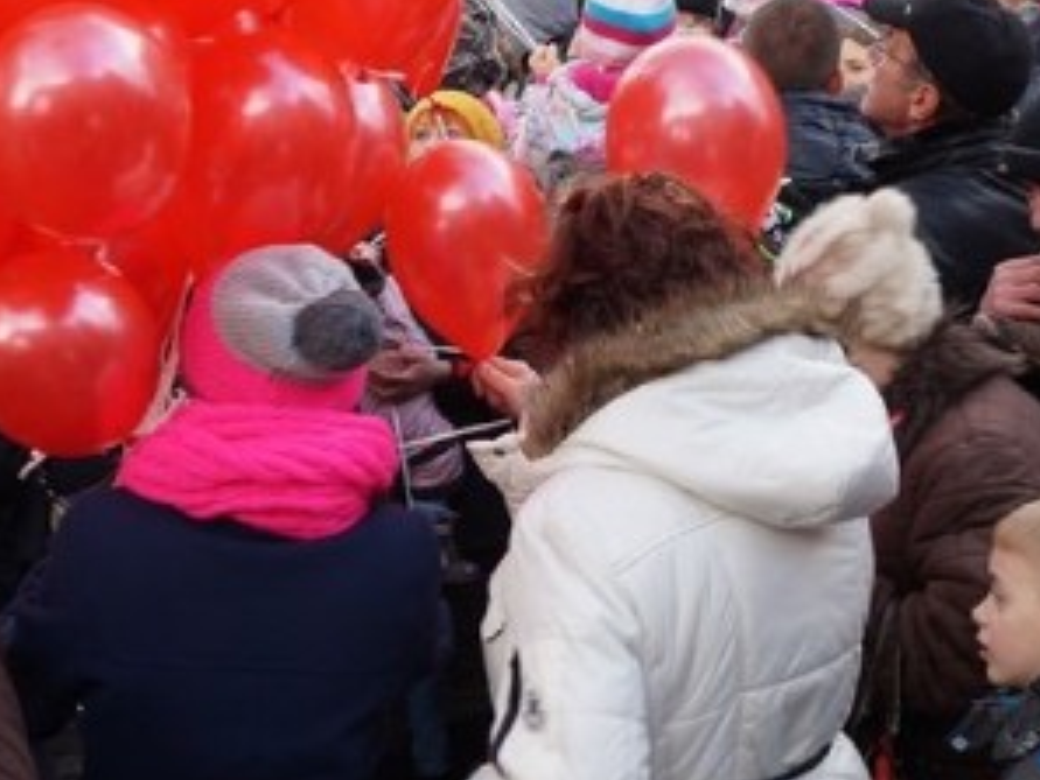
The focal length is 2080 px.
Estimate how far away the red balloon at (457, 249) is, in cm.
336.5
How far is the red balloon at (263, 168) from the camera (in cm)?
297.1
